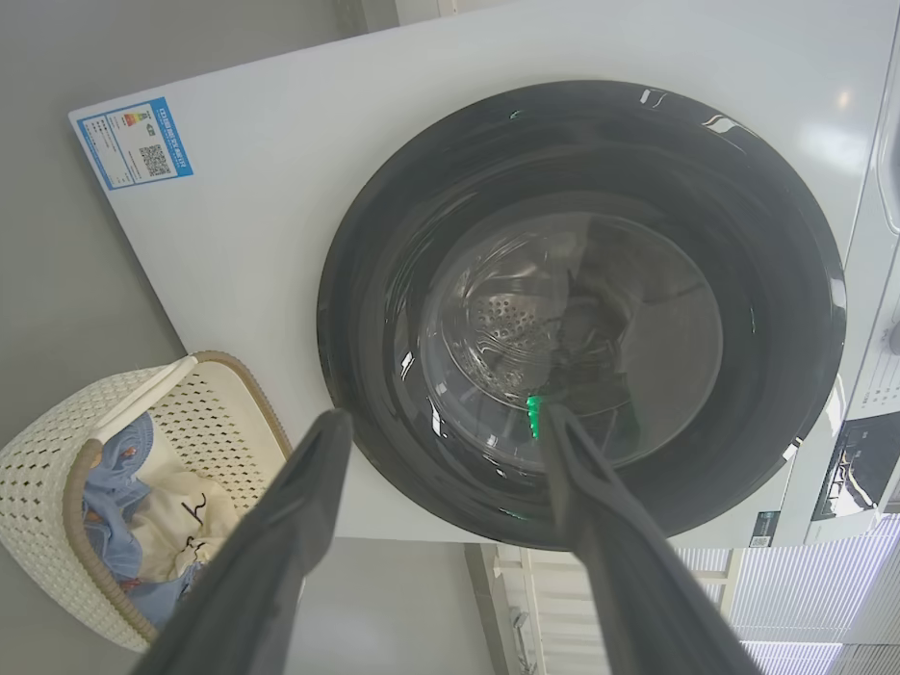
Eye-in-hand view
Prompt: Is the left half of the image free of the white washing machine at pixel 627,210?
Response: Yes

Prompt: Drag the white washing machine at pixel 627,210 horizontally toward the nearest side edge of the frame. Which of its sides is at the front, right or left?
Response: Right

